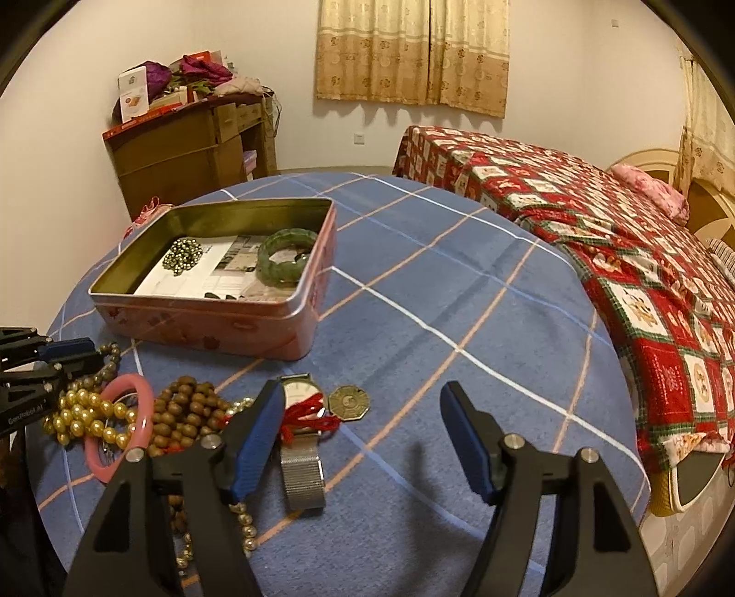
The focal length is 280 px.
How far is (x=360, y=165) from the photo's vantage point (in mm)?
2138

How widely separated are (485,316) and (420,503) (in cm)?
14.6

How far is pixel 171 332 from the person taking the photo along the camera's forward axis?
170 mm

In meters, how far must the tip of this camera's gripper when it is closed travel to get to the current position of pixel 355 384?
0.037

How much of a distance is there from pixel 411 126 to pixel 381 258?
50.60 inches

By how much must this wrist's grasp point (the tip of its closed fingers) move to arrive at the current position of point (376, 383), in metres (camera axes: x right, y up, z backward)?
(0.010, -0.006, -0.037)

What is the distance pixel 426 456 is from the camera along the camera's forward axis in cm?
13.2

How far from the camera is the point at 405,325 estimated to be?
0.200 meters

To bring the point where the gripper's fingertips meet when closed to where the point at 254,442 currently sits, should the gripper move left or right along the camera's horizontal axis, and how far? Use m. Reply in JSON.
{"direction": "left", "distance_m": 0.033}

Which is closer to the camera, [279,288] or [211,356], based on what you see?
[211,356]

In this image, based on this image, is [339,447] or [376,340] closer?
[339,447]

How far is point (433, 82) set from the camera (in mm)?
1547

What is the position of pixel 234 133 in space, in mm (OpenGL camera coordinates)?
(-594, 860, -1050)

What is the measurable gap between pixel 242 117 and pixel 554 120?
261.2 centimetres

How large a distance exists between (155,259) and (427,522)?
33.7cm

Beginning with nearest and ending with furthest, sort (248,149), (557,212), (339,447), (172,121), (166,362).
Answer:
(339,447)
(166,362)
(557,212)
(172,121)
(248,149)

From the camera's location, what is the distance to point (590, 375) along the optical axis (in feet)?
0.495

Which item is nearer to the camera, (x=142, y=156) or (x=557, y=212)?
(x=557, y=212)

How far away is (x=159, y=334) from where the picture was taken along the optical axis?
0.566 feet

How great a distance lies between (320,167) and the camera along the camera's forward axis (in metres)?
2.122

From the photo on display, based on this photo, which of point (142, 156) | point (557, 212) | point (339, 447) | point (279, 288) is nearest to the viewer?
point (339, 447)

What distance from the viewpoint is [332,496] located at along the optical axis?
11.7 centimetres

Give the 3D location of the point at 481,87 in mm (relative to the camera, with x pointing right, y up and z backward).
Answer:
(970, 1791, -1527)

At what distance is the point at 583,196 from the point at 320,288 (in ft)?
2.352

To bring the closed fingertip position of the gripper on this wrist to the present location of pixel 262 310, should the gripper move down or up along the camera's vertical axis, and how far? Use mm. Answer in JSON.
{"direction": "up", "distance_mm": 38}

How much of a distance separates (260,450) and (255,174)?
82.95 inches

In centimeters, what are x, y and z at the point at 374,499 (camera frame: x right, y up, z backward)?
(0.8, -9.1, -11.6)
